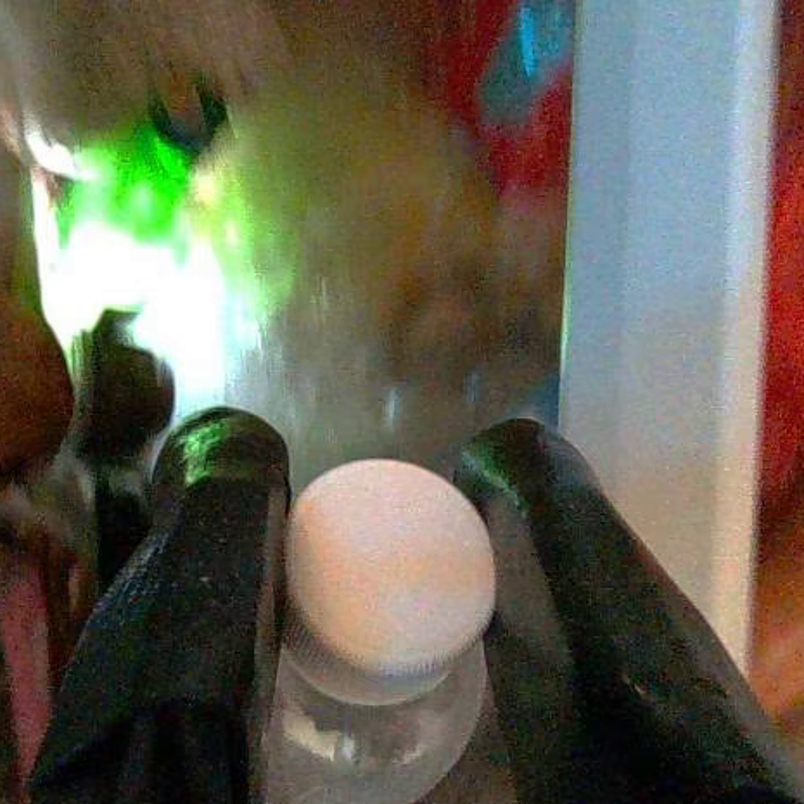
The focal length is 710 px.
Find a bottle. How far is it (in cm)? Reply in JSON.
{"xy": [379, 695], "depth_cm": 8.1}
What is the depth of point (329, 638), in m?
0.07
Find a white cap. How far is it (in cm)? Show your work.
Pixel: (389, 571)
Edge pixels: (389, 460), (389, 702)
Size in pixels = 702 - 460 = 242 px
Actual size: about 2.8 cm
Depth = focal length * actual size / size in pixels = 710 * 2.8 / 242 = 8.2 cm
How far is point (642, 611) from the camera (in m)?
0.06
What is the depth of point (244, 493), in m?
0.08
